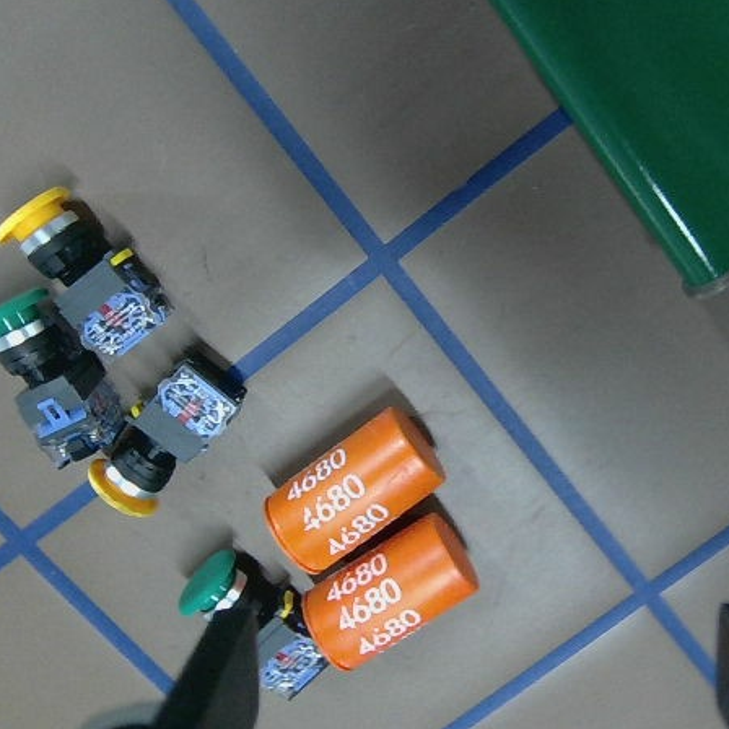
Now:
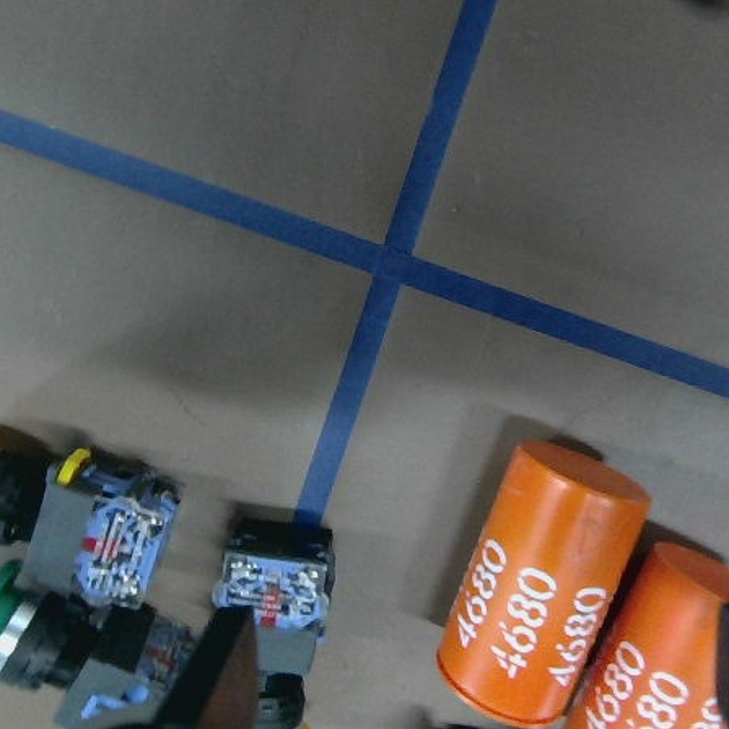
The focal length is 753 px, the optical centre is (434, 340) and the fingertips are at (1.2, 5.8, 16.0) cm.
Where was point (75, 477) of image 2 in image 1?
[120, 265]
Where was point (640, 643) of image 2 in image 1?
[389, 559]
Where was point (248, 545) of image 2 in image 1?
[197, 367]
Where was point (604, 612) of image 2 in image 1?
[379, 528]
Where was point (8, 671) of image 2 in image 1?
[6, 354]
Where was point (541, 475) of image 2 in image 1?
[393, 429]
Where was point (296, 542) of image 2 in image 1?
[225, 384]
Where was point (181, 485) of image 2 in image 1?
[172, 308]
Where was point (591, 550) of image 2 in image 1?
[395, 485]
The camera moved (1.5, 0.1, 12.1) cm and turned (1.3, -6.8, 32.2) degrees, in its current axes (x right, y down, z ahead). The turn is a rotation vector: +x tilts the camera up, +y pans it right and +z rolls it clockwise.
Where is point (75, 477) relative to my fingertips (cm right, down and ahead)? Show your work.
In image 1: (120, 265)
Lens distortion: small
Corrected for the turn = (120, 265) rotated by (-1.3, 6.8, -32.2) degrees = (229, 432)
Parallax in x = 229 − 75 = 154 px
Pixels from centre = 229 − 434 = -205 px
Depth = (focal length × move right − pixels from centre × move ahead) / parallax = (753 × 1.5 − (-205) × 12.1) / 154 = (1129.5 − (-2480.5)) / 154 = 3610 / 154 = 23.4 cm
Right of the camera = (x − centre x) × depth / focal length = (75 − 434) × 23.4 / 753 = -11.2 cm
Down from the camera = (y − centre y) × depth / focal length = (477 − 340) × 23.4 / 753 = 4.3 cm
From the fingertips = (right, down, depth) − fingertips = (-11.2, 4.3, 23.4) − (1.2, 5.8, 16.0) = (-12.4, -1.5, 7.4) cm
Between the fingers? no
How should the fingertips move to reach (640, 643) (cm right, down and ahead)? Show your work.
In image 1: (389, 559)
Lens distortion: small
Corrected for the turn = (389, 559) rotated by (-1.3, 6.8, -32.2) degrees = (604, 544)
Parallax in y = 544 − 643 = -99 px
Pixels from centre = 544 − 340 = 204 px
Depth = (focal length × move down − pixels from centre × move ahead) / parallax = (753 × 0.1 − 204 × 12.1) / (-99) = (75.3 − 2468.4) / (-99) = -2393.1 / (-99) = 24.2 cm
Right of the camera = (x − centre x) × depth / focal length = (640 − 434) × 24.2 / 753 = 6.6 cm
Down from the camera = (y − centre y) × depth / focal length = (643 − 340) × 24.2 / 753 = 9.7 cm
From the fingertips = (right, down, depth) − fingertips = (6.6, 9.7, 24.2) − (1.2, 5.8, 16.0) = (5.4, 3.9, 8.2) cm
Between the fingers? no
